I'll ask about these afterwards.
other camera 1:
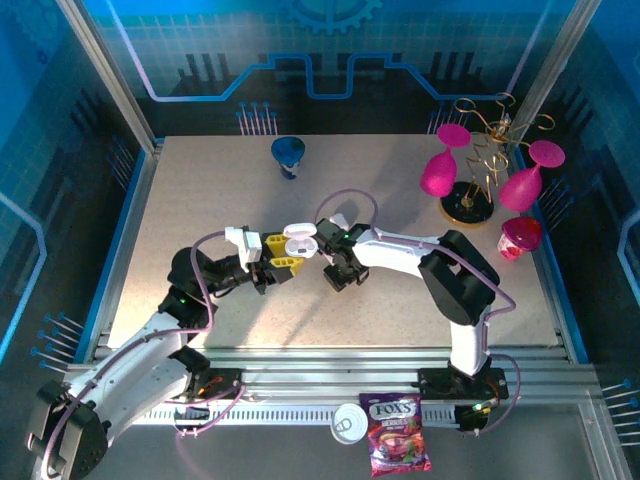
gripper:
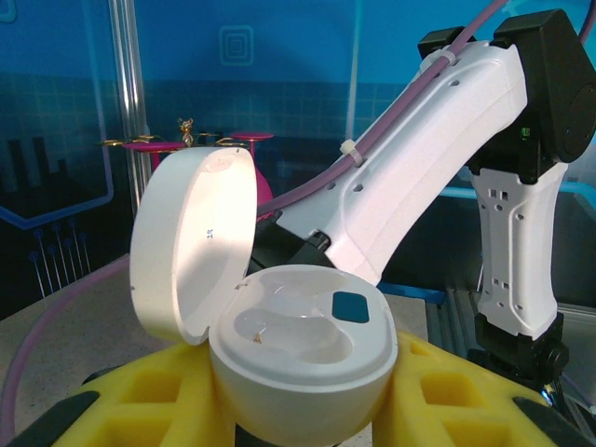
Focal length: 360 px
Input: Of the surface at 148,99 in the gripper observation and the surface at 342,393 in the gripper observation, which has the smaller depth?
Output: The surface at 342,393 in the gripper observation.
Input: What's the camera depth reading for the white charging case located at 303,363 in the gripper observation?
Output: About 6.3 cm.
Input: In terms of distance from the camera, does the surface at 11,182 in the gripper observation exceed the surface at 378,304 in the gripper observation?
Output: Yep.
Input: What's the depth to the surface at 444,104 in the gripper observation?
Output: About 21.3 cm.
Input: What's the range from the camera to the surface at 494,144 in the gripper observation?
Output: About 29.4 cm.
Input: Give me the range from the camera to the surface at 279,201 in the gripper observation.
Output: About 22.3 cm.
